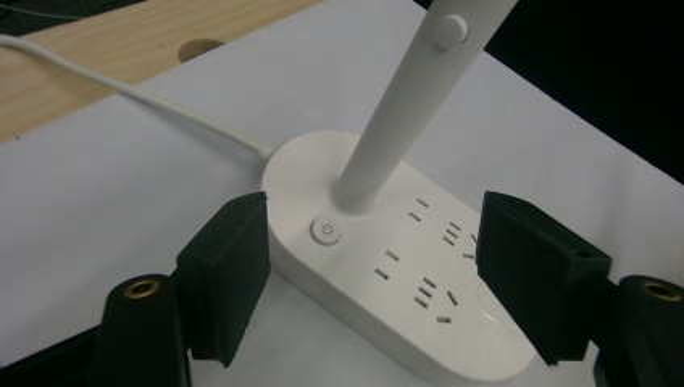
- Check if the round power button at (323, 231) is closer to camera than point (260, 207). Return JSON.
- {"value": false}
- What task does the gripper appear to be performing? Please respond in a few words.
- Possibly approaching a white power strip.
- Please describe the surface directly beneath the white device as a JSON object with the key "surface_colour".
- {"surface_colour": "white"}
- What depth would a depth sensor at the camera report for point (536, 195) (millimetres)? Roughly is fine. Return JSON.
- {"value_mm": 296}
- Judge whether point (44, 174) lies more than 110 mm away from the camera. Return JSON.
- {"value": true}
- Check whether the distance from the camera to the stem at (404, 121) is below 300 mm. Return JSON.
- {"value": true}
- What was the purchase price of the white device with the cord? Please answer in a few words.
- The photo cannot show its price.
